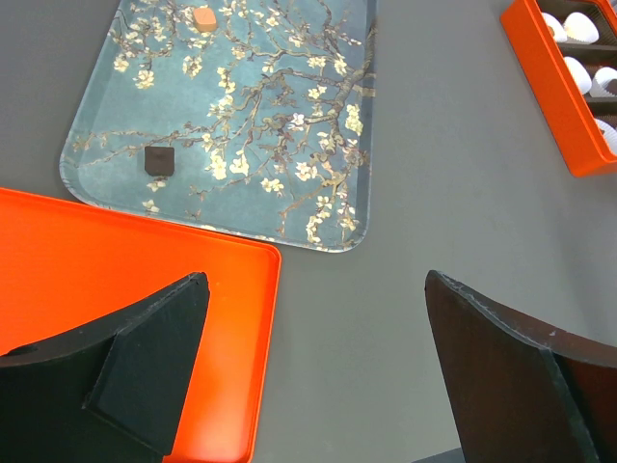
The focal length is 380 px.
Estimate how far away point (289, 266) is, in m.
0.389
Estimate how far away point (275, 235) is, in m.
0.392
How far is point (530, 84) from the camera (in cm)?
61.4
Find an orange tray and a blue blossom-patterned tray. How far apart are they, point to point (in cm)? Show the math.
Orange tray: pixel (84, 260), depth ≈ 33.0 cm
Blue blossom-patterned tray: pixel (260, 101), depth ≈ 43.6 cm
Gap in the image plane ≈ 22.6 cm
Depth gap = 43.6 - 33.0 = 10.6 cm
Distance = √(gap in the image plane² + depth gap²) = √(22.6² + 10.6²) = 25.0 cm
